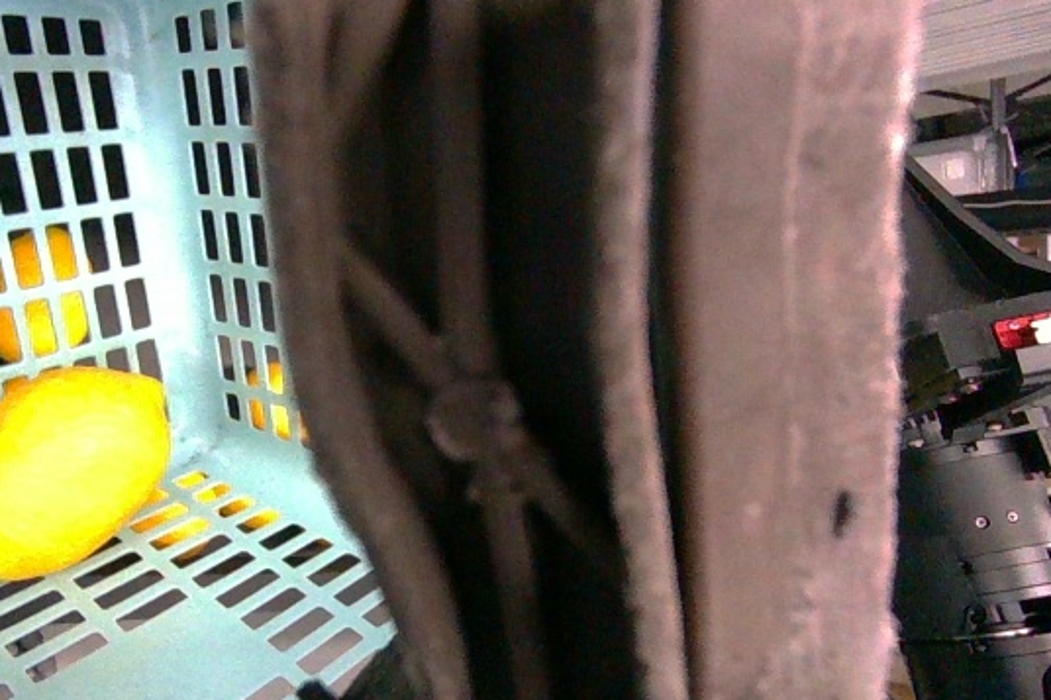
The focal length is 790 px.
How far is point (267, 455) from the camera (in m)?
0.35
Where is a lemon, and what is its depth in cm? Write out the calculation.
Position in the image: (57, 465)
Edge pixels: (38, 377), (71, 562)
Span in pixels = sqrt((71 - 38)**2 + (562 - 377)**2) = 188 px
Actual span ~ 7.0 cm
Depth = focal length * actual span / span in pixels = 790 * 7.0 / 188 = 29.4 cm
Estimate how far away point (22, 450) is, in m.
0.27
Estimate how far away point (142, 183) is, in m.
0.32
